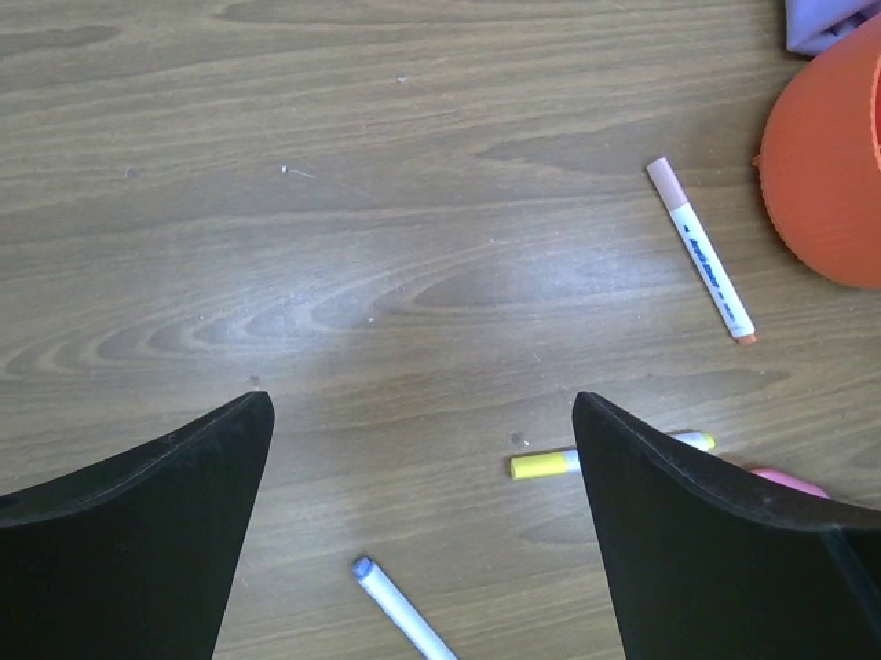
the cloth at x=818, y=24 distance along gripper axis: 9.8 inches.
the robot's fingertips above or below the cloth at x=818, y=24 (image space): Below.
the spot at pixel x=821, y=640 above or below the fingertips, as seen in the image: Below.
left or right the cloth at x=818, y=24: Right.
